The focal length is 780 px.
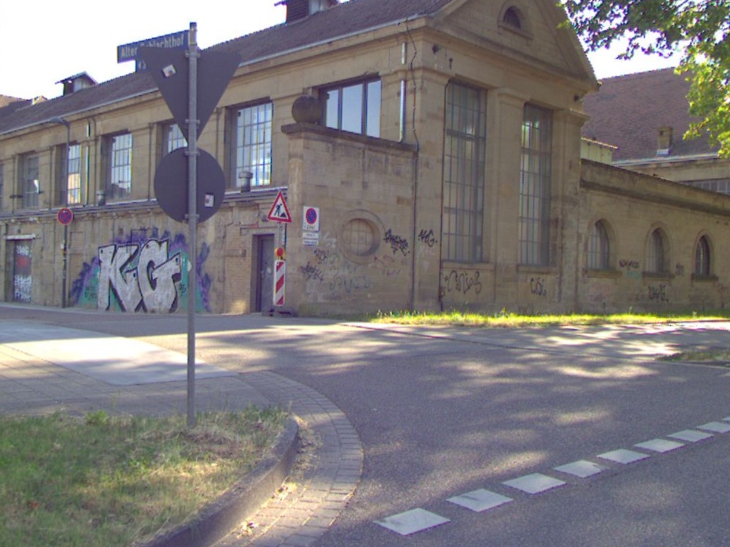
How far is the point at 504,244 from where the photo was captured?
82.8ft

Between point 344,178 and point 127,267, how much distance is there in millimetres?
8699

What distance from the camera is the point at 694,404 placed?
9.41m

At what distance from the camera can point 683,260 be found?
36123mm

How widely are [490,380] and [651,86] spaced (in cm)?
5103

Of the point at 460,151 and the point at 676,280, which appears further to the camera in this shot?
the point at 676,280

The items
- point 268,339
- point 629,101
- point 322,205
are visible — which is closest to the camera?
point 268,339

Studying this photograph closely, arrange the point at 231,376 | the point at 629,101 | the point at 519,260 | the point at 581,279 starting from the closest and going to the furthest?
the point at 231,376 < the point at 519,260 < the point at 581,279 < the point at 629,101

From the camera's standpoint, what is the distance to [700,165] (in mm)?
46264

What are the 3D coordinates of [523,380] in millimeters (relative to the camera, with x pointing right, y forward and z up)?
(1984, 10408, -1320)

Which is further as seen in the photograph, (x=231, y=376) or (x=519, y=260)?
(x=519, y=260)

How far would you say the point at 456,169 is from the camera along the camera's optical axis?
79.2 feet

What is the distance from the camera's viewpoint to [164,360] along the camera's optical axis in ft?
31.7

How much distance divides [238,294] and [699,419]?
1400cm

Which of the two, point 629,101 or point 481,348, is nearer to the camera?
point 481,348

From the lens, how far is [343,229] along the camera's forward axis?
65.8 ft

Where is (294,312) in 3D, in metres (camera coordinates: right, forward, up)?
(-1.71, 18.53, -0.90)

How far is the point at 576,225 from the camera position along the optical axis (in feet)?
93.7

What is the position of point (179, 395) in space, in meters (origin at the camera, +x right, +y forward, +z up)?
(-1.83, 7.57, -1.17)

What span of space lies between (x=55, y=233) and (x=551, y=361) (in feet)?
69.2

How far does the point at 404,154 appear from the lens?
71.2ft

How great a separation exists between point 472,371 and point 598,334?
26.1ft

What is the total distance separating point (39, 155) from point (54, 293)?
12678 mm
